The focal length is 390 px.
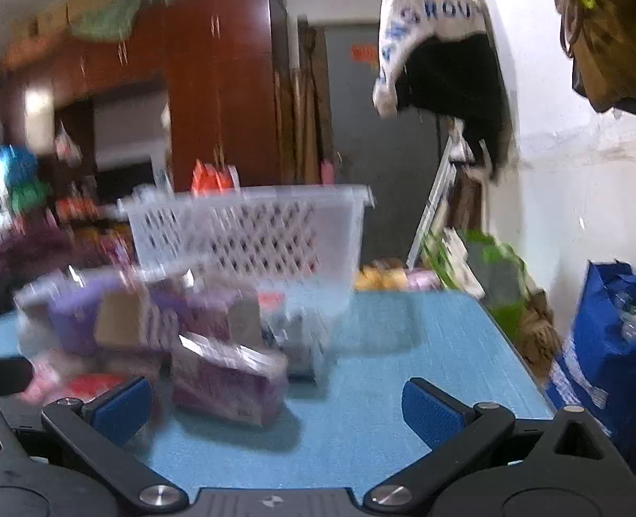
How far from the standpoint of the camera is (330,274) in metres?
0.404

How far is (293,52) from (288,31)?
19.7 centimetres

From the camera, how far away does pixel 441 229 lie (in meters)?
1.871

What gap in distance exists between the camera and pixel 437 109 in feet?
4.157

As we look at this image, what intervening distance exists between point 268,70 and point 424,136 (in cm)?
116.3

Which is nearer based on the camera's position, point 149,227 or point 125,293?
point 125,293

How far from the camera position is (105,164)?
3.039 metres

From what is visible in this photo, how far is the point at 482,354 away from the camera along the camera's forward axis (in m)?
0.300

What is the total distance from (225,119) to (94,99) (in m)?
1.358

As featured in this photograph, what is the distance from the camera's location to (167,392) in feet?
0.766

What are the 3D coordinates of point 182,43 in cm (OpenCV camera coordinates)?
(-91.8, -155.5, 239.6)

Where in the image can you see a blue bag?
(626, 350)

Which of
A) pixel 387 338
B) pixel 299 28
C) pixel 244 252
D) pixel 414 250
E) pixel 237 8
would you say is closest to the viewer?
pixel 387 338

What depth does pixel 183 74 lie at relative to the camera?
244.6 centimetres

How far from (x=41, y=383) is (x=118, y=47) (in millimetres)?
3145

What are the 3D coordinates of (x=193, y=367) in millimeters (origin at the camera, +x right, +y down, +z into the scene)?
(-72, 62, 213)

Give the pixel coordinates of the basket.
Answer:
[245,234]

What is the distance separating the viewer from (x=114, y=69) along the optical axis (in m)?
2.493

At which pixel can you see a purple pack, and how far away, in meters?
(230,383), 0.207 meters

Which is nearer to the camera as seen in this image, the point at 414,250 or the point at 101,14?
the point at 414,250
